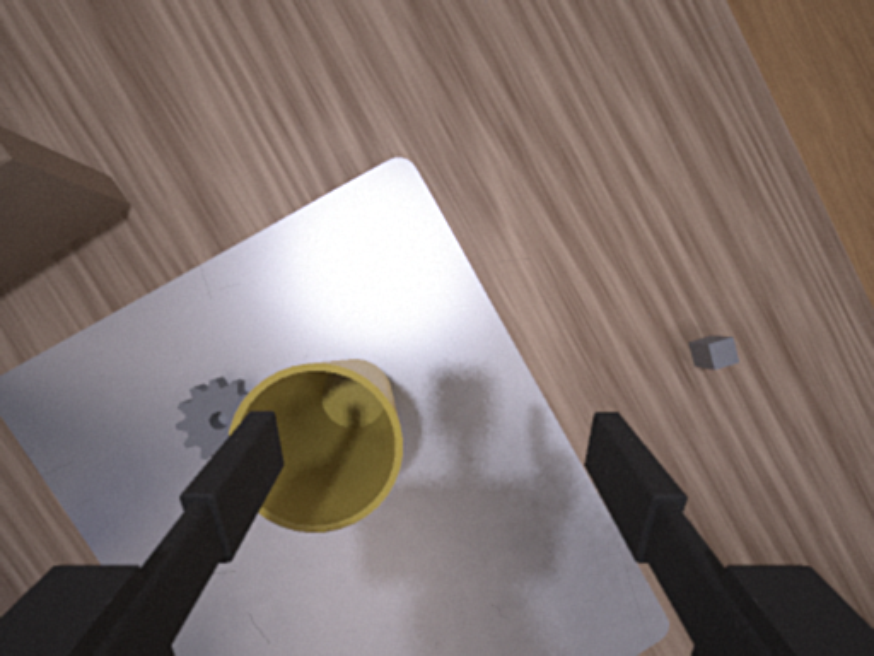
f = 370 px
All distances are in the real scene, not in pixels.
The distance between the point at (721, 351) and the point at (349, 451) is 24.4 cm.
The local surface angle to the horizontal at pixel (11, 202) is 90 deg.
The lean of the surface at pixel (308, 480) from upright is 6 deg.
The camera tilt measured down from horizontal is 86 deg.
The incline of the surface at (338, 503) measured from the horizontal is 84 deg.
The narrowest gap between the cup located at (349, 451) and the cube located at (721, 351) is 20.6 cm.
